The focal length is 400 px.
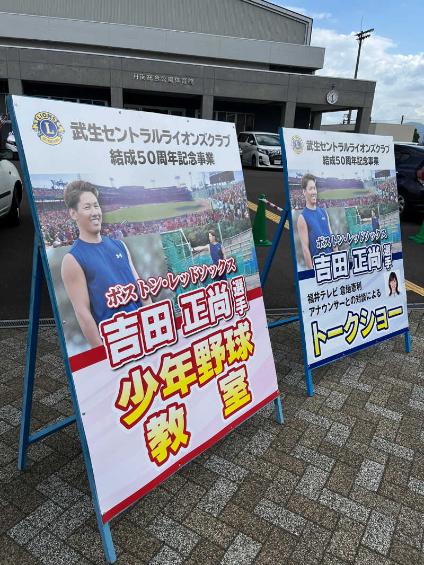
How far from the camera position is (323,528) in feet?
7.18

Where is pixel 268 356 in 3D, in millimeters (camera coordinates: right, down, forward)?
(397, 523, 2799)

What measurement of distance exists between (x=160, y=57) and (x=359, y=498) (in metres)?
30.7

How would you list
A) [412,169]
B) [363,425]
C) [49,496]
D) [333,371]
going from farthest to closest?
[412,169]
[333,371]
[363,425]
[49,496]

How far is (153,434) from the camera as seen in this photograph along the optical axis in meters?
2.12

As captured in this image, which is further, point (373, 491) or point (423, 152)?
point (423, 152)

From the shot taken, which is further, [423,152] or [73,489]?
[423,152]

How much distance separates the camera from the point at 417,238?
27.4ft

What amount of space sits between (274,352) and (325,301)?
0.94 meters

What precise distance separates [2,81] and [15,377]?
2723 cm

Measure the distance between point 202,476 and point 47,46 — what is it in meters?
30.8

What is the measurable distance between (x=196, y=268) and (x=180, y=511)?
1373 millimetres

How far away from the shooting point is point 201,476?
2.50 metres

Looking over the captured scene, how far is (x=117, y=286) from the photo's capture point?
6.40 feet

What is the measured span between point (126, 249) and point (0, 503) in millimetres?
1633

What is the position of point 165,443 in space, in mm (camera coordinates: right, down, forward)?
(-253, 879, 2176)

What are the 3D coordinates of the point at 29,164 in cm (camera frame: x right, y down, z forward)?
(-77, -50, 169)

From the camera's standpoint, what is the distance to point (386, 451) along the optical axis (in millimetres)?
2789

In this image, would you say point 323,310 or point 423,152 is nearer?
point 323,310

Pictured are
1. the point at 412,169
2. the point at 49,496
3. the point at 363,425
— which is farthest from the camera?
the point at 412,169

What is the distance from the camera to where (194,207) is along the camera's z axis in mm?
2357

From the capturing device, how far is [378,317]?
380 centimetres

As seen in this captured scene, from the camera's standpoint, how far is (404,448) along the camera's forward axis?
2.82 metres
